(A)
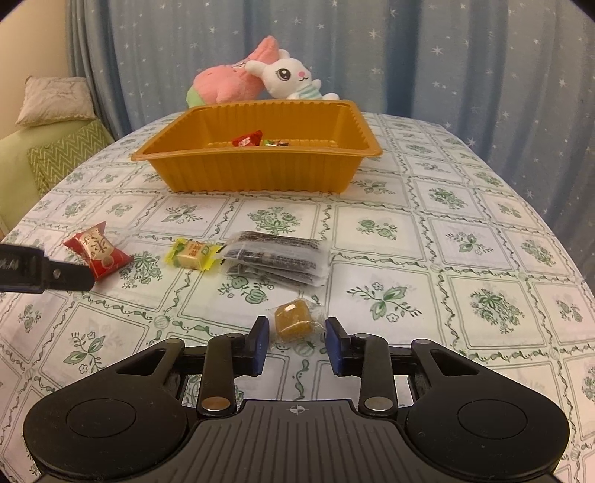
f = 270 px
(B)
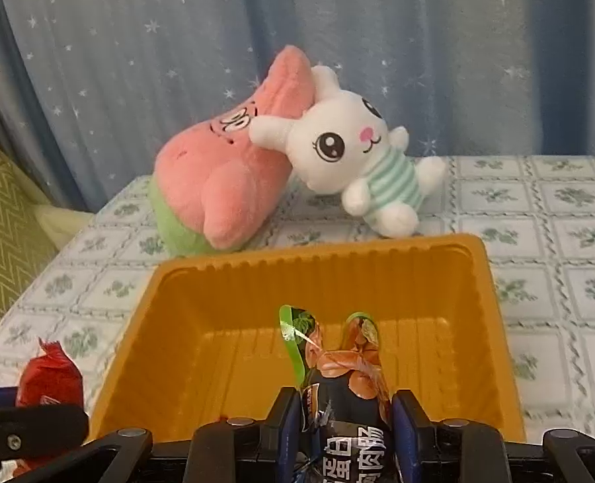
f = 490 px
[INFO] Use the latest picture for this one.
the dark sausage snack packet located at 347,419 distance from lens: 12.4 cm
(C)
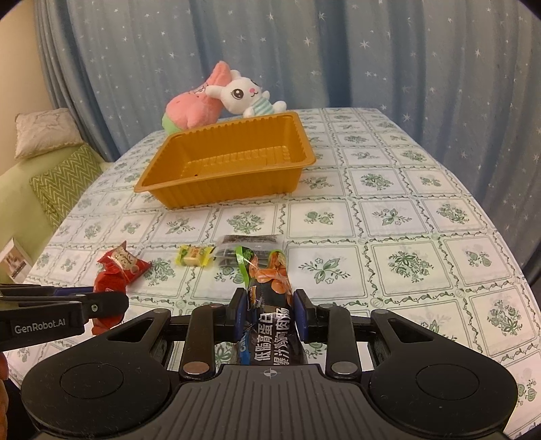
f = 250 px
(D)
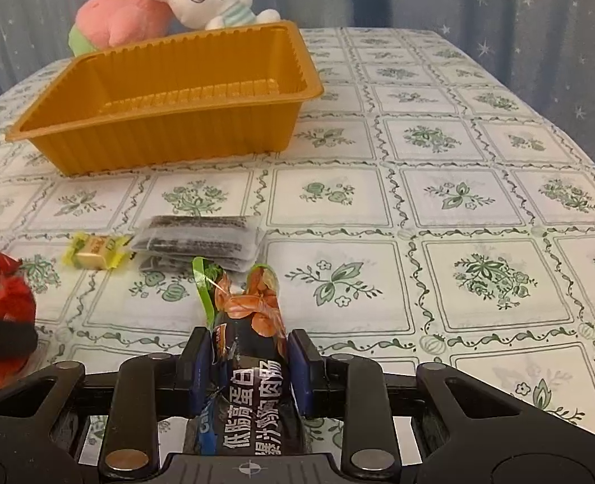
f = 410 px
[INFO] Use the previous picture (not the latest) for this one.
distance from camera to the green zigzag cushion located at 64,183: 94.5 cm
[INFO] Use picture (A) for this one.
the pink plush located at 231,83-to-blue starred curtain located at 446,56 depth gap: 8.7 cm
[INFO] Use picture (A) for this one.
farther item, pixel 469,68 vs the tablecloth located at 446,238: pixel 469,68
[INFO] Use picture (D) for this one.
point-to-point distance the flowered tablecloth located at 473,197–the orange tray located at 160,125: 24.9 cm
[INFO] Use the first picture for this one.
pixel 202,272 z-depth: 21.5 cm
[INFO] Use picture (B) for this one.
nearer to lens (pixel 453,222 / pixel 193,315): pixel 193,315
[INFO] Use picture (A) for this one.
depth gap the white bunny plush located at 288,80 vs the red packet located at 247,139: 11.6 cm
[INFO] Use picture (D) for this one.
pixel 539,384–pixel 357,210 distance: 16.7 cm
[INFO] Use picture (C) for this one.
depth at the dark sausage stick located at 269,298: 13.1 cm
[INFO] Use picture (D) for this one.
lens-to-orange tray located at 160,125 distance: 31.1 cm
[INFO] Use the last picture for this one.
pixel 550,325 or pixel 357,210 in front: pixel 550,325
